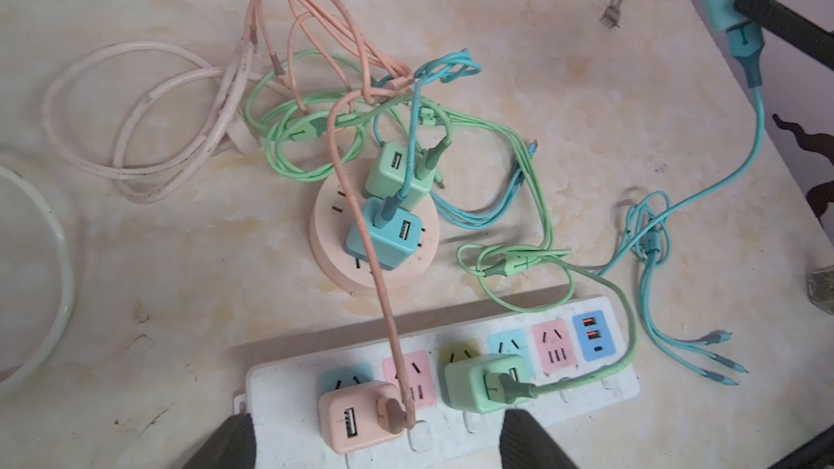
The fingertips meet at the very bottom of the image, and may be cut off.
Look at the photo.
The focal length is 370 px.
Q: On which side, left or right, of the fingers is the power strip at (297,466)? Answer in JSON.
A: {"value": "left"}
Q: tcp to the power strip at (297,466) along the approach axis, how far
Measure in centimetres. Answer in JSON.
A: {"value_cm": 7.4}
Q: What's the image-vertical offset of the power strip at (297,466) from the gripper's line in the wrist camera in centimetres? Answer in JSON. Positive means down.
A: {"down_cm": 12.9}
